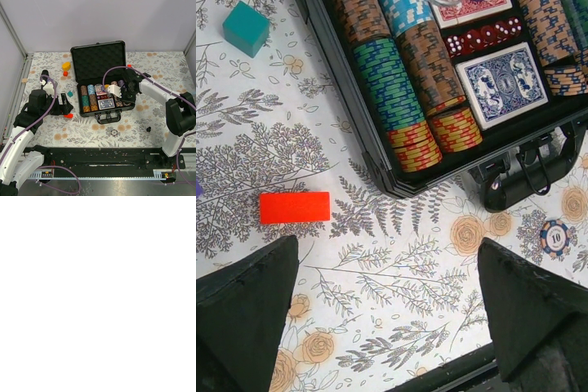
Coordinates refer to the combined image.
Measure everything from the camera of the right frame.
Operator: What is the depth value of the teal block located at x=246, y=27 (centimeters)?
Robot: Approximately 26.3 cm.
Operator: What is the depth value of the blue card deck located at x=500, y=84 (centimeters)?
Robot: Approximately 33.9 cm.
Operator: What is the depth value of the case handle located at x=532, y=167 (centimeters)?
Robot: Approximately 36.7 cm.
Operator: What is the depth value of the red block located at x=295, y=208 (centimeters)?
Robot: Approximately 28.0 cm.
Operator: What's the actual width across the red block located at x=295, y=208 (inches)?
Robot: Around 1.0 in across.
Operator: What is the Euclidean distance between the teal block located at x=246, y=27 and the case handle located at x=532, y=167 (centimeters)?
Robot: It's about 29.4 cm.
